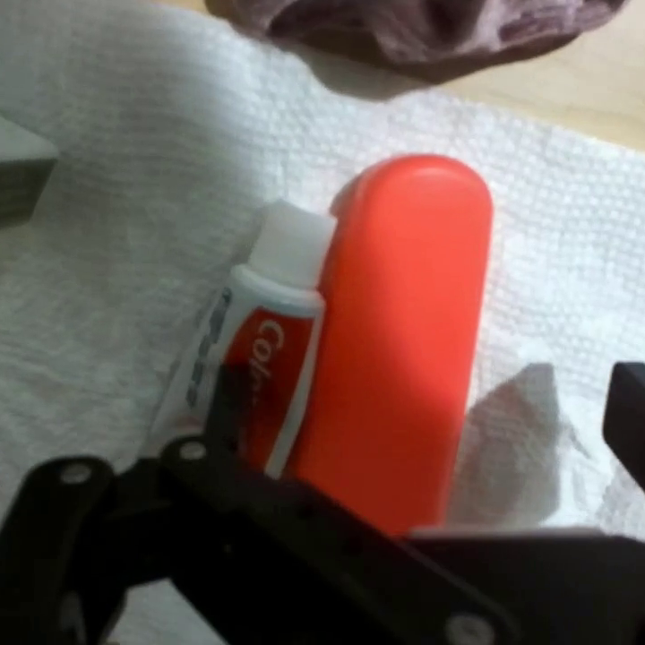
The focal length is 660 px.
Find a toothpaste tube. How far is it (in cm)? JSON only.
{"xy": [260, 325], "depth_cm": 15.5}
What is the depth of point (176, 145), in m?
0.160
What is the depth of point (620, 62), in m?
0.165
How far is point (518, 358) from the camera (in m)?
0.183
